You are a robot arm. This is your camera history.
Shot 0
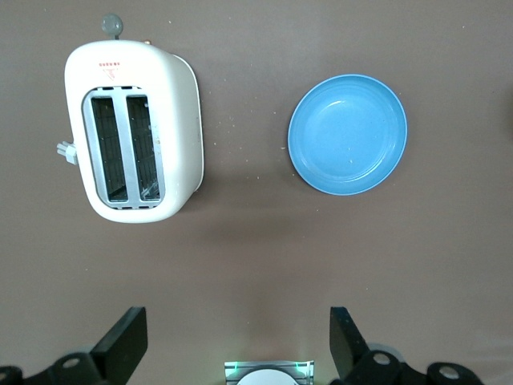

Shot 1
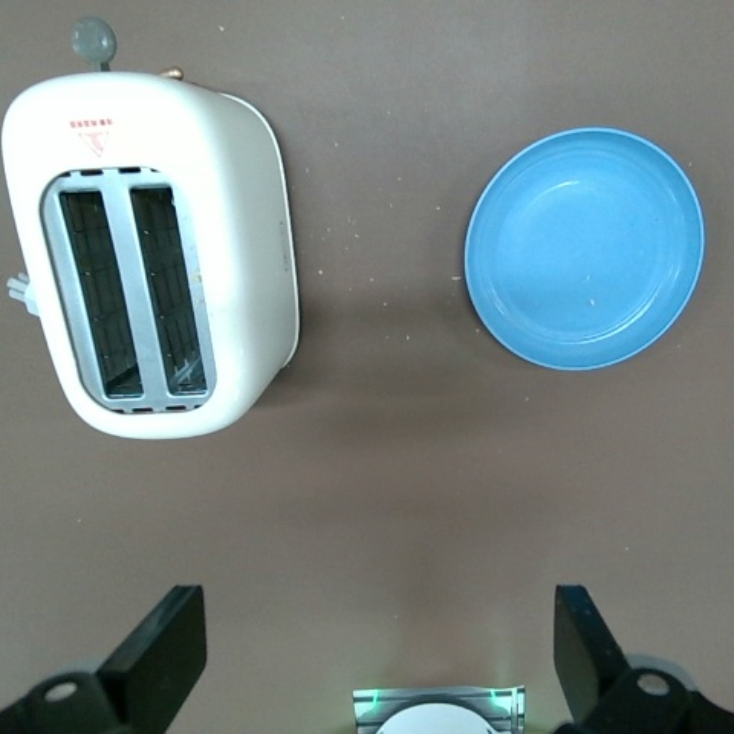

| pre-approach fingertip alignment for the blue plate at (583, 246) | 0.149 meters right, 0.140 meters up |
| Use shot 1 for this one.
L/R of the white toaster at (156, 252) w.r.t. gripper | left |
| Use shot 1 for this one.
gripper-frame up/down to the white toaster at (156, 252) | 0.120 meters up |
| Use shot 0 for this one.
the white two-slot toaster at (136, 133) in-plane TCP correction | 0.144 meters left, 0.120 meters up |
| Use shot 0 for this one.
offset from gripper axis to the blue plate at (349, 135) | 0.163 meters right, 0.133 meters up |
